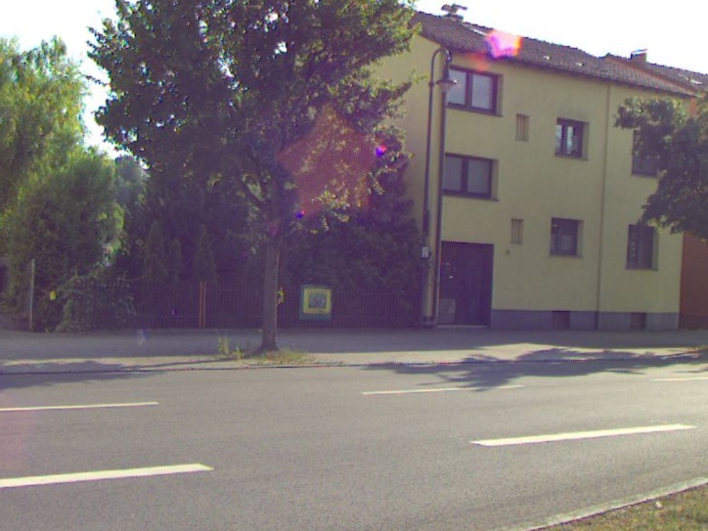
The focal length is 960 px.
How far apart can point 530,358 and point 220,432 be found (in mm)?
10676

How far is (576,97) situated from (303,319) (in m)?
11.2

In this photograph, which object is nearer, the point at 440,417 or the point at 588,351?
the point at 440,417

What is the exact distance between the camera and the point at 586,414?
11.0 meters

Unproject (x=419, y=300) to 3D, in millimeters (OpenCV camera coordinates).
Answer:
(1601, 868, 25530)

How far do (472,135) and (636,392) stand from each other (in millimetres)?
13915

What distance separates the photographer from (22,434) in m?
7.98

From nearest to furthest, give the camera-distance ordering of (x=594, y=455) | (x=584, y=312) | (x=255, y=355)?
(x=594, y=455), (x=255, y=355), (x=584, y=312)

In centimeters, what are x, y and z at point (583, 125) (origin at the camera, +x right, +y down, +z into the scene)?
(651, -388, 2930)

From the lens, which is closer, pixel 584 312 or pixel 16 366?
pixel 16 366

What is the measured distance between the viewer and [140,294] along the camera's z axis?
68.5 ft

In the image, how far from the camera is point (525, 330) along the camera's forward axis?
24977 mm

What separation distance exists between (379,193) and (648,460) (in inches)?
671

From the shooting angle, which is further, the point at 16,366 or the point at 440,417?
the point at 16,366

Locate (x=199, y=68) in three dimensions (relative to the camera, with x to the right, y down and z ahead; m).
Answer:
(-2.57, -3.11, 15.67)

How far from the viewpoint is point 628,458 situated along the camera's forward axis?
8383mm

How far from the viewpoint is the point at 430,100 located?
25.4 metres

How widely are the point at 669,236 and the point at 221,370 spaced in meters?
21.7

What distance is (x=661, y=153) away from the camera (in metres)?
24.7

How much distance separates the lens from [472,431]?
9.38m

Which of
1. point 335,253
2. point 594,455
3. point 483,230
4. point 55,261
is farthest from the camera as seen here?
point 483,230

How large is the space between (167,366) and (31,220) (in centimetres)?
949

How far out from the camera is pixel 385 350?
1847 cm
